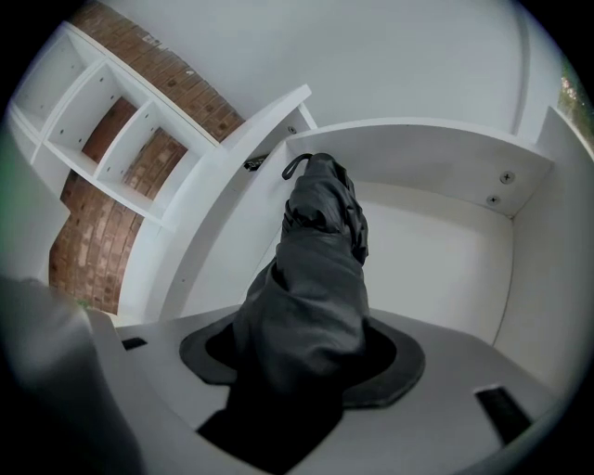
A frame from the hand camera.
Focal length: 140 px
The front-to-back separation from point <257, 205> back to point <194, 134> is 138 mm.
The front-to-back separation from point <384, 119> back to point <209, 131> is 440 mm.
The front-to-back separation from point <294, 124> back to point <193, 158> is 311 mm.
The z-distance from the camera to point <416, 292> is 94 mm.
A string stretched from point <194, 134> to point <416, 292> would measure 592 mm.
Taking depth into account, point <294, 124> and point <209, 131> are 682 mm apart.
